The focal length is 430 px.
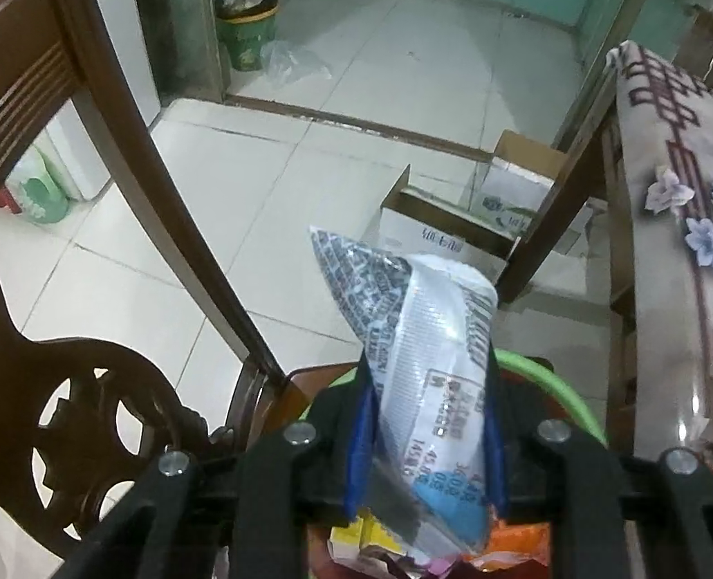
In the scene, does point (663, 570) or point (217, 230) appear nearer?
point (663, 570)

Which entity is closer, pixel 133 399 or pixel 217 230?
pixel 133 399

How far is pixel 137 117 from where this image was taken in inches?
8.92

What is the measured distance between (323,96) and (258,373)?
1257mm

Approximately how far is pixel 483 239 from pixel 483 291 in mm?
920

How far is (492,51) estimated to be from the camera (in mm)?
1715

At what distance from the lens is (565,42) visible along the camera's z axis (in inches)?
73.62

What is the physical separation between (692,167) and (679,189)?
0.061 metres

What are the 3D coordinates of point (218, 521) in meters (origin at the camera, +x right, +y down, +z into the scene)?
(-0.029, 0.046, 0.072)

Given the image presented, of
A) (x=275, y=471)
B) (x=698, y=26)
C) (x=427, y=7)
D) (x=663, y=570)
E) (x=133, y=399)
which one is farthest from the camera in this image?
(x=427, y=7)

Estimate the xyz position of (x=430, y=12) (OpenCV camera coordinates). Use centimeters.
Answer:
(34.2, -146.2, 188.5)

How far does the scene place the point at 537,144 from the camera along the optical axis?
1.097m

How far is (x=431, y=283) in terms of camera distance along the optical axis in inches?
3.81

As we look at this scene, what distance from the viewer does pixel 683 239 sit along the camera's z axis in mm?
283

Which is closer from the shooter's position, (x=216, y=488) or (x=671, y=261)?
(x=216, y=488)

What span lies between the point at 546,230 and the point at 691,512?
0.853 meters

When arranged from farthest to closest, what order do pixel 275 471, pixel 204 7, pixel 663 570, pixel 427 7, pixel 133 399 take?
pixel 427 7, pixel 204 7, pixel 133 399, pixel 275 471, pixel 663 570

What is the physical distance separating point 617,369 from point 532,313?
79.8cm

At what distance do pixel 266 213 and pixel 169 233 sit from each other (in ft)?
3.097

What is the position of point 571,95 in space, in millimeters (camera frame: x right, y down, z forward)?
(949, -869, 1592)

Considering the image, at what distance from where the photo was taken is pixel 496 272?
981mm

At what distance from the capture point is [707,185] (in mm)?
320

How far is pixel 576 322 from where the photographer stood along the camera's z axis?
105.0 centimetres
